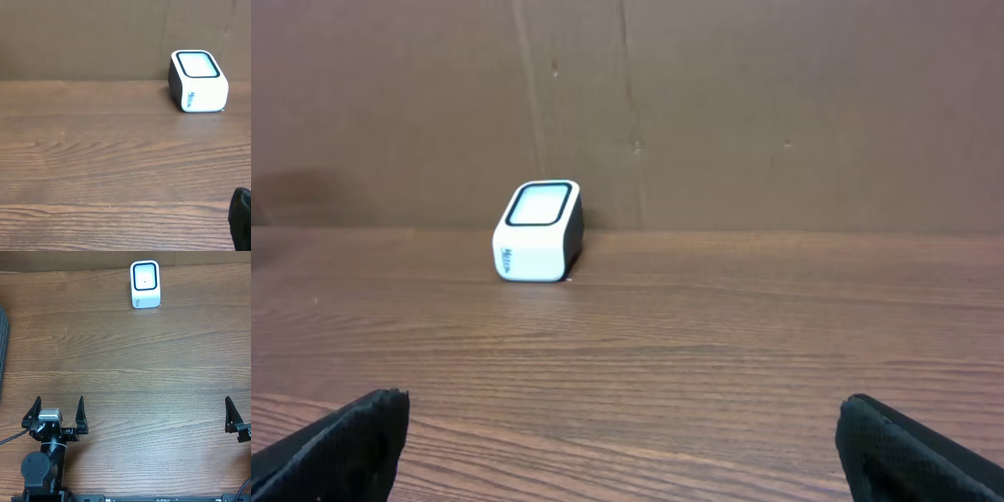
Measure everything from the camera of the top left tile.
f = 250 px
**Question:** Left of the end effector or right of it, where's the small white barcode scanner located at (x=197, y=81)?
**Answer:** Pretty sure it's right.

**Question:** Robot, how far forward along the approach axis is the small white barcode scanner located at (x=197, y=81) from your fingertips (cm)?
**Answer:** 37.3 centimeters in the pointing direction.

